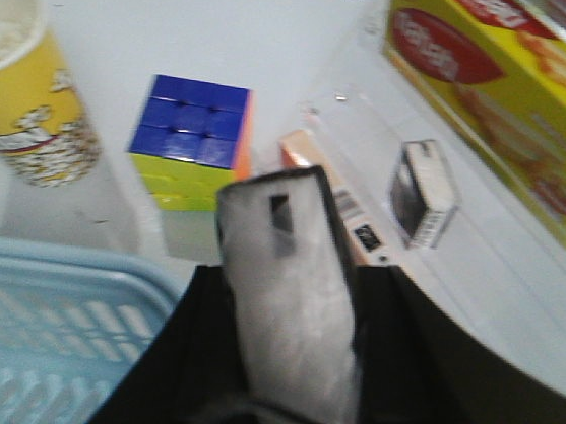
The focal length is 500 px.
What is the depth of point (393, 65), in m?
0.40
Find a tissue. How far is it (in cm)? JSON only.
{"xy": [284, 231], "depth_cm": 10.1}
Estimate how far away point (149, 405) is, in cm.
7.7
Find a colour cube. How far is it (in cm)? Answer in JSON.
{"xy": [195, 140], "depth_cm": 41.6}
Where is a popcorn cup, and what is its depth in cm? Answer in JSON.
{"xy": [17, 79], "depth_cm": 35.8}
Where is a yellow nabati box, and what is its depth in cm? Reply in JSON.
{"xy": [505, 70], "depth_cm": 29.6}
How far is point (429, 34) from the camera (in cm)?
34.2
